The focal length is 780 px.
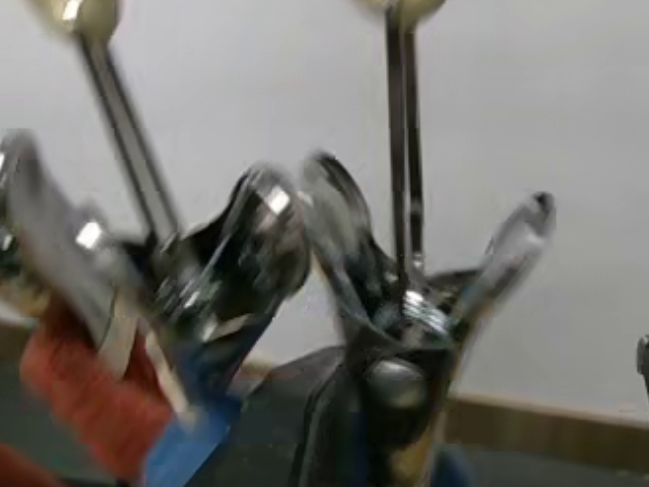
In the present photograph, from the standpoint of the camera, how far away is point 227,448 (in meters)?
0.077

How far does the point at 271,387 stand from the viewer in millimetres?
87

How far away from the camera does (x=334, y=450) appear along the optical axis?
8.1cm

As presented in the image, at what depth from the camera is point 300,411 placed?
0.080 metres
